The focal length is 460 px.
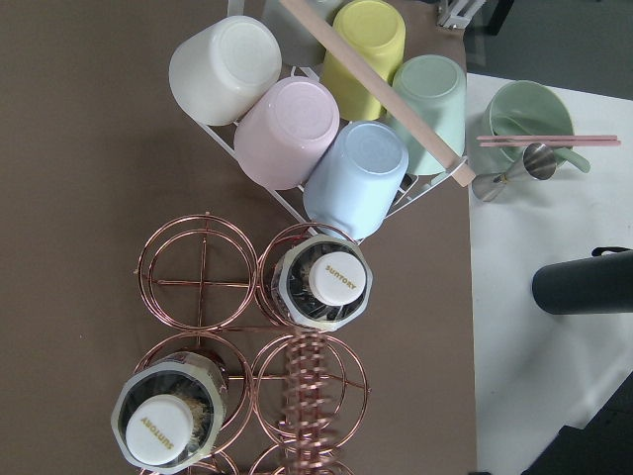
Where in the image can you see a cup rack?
[420, 189]

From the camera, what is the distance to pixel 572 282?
0.58m

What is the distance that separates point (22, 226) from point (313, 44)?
313 mm

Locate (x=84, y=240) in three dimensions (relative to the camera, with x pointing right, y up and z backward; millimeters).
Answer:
(-220, -1, -434)

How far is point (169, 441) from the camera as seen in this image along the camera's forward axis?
0.23 meters

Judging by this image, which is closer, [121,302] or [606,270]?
[121,302]

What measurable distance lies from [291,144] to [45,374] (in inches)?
11.84

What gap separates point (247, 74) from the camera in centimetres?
33.5

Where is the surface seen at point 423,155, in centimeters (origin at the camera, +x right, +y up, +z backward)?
(9.2, 7.3, -39.9)

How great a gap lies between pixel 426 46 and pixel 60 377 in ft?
1.72

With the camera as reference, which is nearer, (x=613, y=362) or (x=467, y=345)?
(x=467, y=345)

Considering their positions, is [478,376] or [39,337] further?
[478,376]

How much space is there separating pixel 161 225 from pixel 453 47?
39.9 cm

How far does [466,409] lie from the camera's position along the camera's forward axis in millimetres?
488

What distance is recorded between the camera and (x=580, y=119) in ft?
2.33

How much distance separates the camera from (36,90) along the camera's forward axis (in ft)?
1.47

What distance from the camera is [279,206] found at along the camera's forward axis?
48.3 centimetres

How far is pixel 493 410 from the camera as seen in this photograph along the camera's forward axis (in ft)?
1.97
